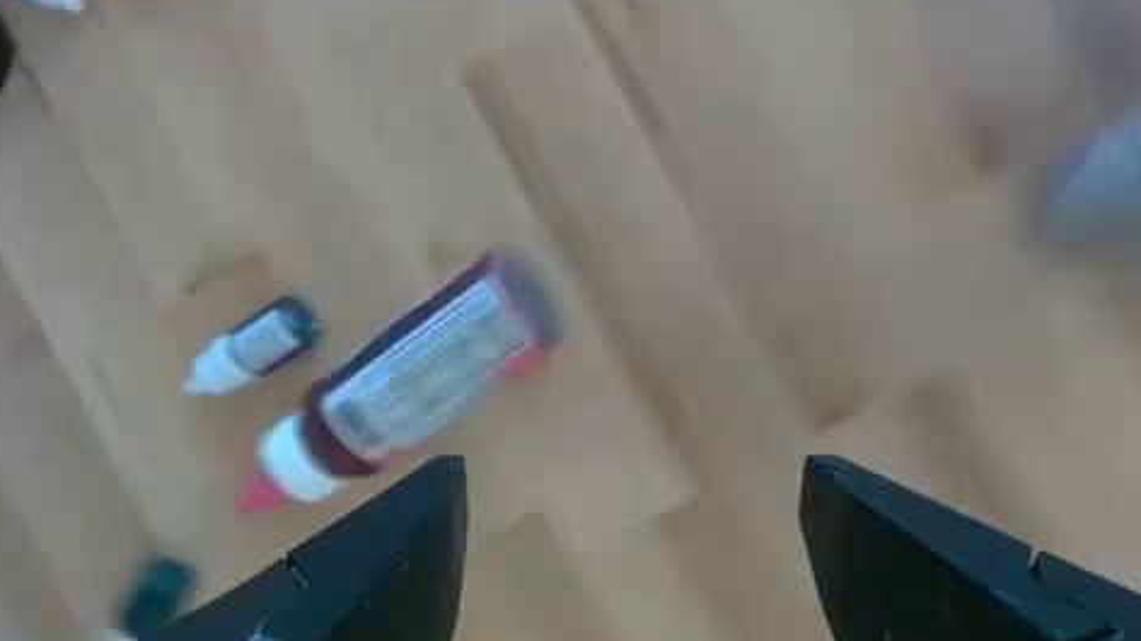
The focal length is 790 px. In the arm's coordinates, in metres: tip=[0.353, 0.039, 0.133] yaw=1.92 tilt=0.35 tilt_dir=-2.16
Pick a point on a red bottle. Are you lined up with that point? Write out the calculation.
Red bottle: at (472, 339)
Spot straight below the gripper: (709, 389)
Offset right in the image ≈ -0.064 m
Offset up in the image ≈ 0.017 m
Image right, in the arm's axes = (cos(yaw), sin(yaw)) = (cos(1.92), sin(1.92)) = (-0.342, 0.940)
Image up, in the arm's axes = (-sin(yaw), cos(yaw)) = (-0.940, -0.342)
Move = offset right * image right + offset up * image up = -0.064 * (-0.342, 0.940) + 0.017 * (-0.940, -0.342) = (0.006, -0.066) m
Goal = tip + move = (0.353, 0.039) + (0.006, -0.066) = (0.359, -0.027) m
Length of the move = sqrt(0.006^2 + (-0.066)^2) = 0.066 m
Lined up (within 0.02 m)? 0.066 >= 0.02, so no
